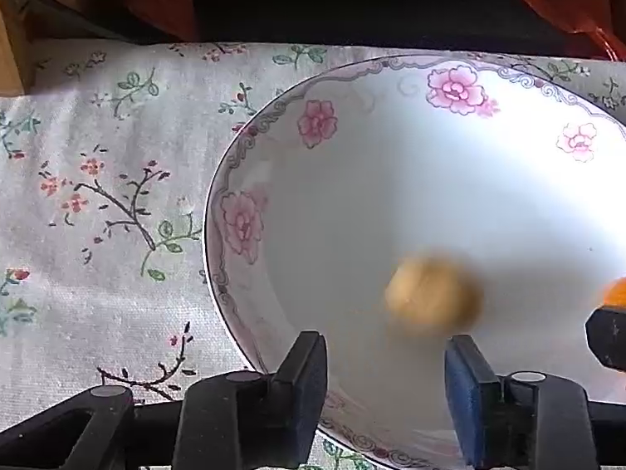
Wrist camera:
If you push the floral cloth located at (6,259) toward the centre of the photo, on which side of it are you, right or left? Left
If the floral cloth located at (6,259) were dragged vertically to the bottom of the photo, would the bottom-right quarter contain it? No
